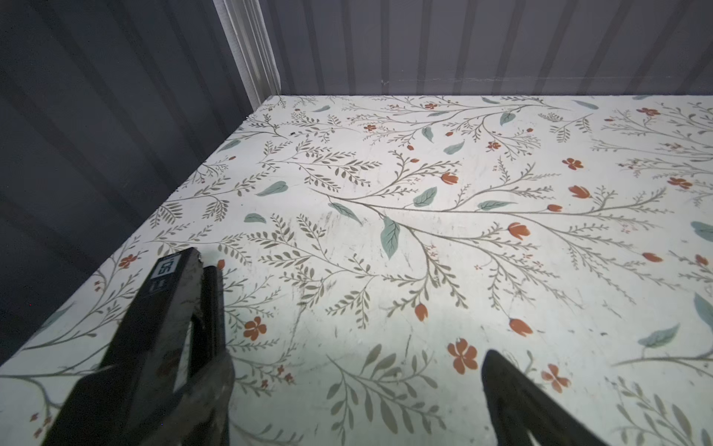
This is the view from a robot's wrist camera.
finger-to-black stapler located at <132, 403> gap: 3.1 in.
